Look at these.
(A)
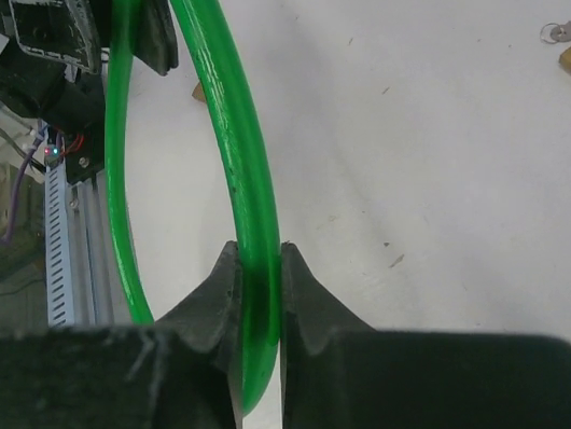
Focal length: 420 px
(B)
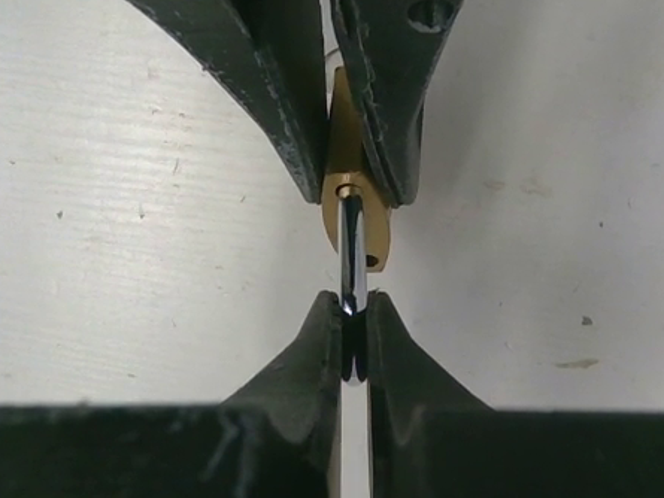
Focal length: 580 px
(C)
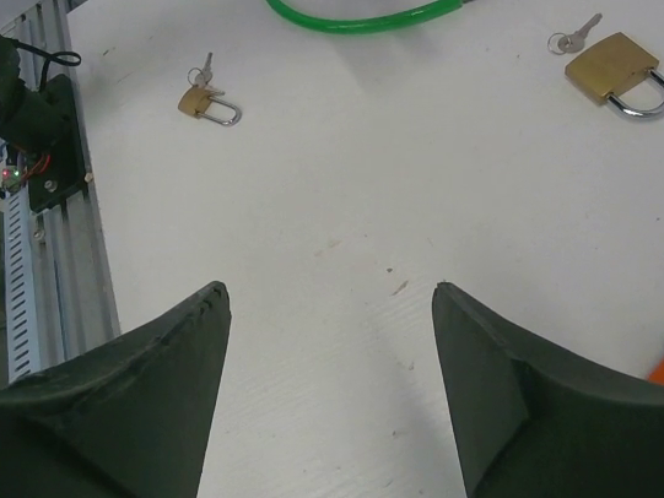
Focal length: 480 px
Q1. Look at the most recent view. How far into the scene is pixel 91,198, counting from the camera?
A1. Somewhere near 0.504 meters.

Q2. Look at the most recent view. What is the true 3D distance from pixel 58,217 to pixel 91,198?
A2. Around 0.046 meters.

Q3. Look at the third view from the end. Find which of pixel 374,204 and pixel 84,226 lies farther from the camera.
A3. Pixel 84,226 is more distant.

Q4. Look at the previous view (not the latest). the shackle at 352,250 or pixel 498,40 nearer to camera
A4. Looks like the shackle at 352,250.

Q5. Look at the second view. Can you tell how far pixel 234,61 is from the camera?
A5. That's 0.105 meters.

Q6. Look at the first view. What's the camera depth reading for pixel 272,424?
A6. Close to 0.321 meters.

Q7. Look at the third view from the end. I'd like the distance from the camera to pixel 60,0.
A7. It's 0.182 meters away.

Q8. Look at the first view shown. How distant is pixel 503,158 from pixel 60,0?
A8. roughly 0.317 meters

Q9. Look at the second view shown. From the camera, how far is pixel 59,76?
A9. Somewhere near 0.199 meters.

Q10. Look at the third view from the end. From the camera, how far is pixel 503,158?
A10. I'd say 0.333 meters.

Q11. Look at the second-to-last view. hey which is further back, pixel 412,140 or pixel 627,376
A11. Pixel 627,376 is farther.

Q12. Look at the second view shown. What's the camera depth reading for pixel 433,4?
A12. Pixel 433,4 sits about 0.083 meters away.

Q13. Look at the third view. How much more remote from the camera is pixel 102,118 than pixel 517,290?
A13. Depth difference is 0.231 meters.

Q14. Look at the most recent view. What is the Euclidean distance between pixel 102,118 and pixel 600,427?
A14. About 0.601 meters apart.

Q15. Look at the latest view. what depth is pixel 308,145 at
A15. About 0.427 meters from the camera.

